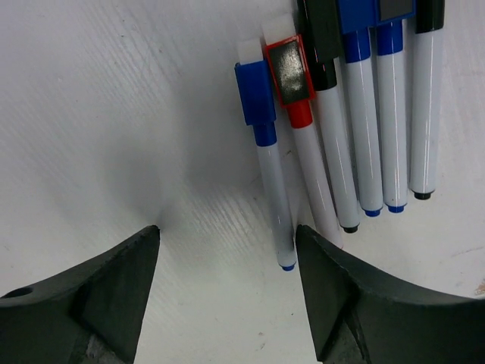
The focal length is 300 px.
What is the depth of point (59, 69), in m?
0.121
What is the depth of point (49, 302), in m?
0.063
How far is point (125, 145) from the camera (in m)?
0.134
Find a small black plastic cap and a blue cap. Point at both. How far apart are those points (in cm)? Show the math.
Small black plastic cap: at (430, 17), depth ≈ 10.1 cm
Blue cap: at (253, 79), depth ≈ 10.8 cm
Offset across the image ≈ 6.4 cm
Depth offset = 10.8 − 10.1 = 0.7 cm
Straight-line distance = √(offset across the image² + depth offset²) = √(6.4² + 0.7²) = 6.4 cm
